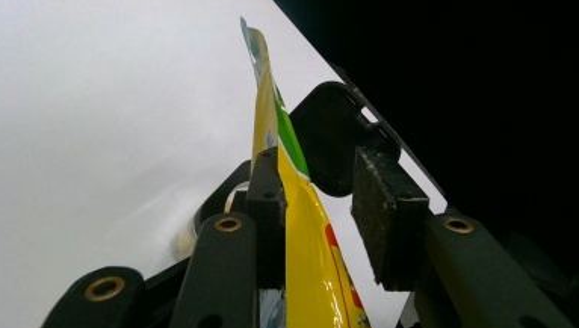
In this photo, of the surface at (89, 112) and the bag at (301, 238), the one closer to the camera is the bag at (301, 238).
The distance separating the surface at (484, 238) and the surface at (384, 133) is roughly 144 mm.
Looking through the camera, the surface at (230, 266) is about 61 mm away.
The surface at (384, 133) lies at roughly 209 mm from the camera.
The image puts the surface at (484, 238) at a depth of 70 mm.
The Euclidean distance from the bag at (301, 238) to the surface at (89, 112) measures 266 mm.
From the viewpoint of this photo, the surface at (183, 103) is 328 mm away.
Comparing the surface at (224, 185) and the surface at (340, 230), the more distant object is the surface at (340, 230).
